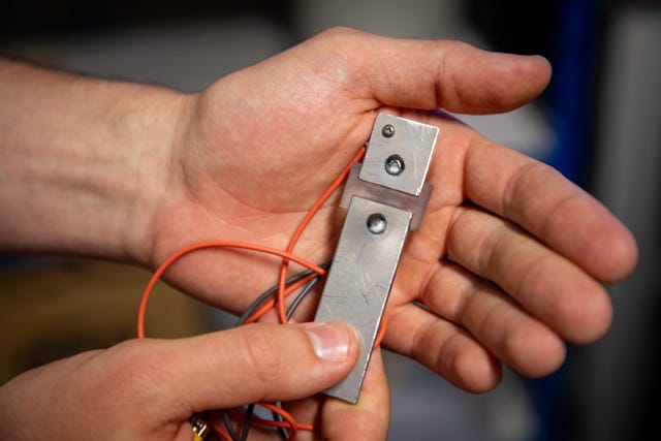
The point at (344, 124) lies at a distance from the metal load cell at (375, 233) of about 5 cm.
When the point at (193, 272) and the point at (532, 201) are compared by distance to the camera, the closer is the point at (532, 201).
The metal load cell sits 33 cm from the camera.
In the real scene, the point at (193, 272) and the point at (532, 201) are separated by 14 cm, point to point.
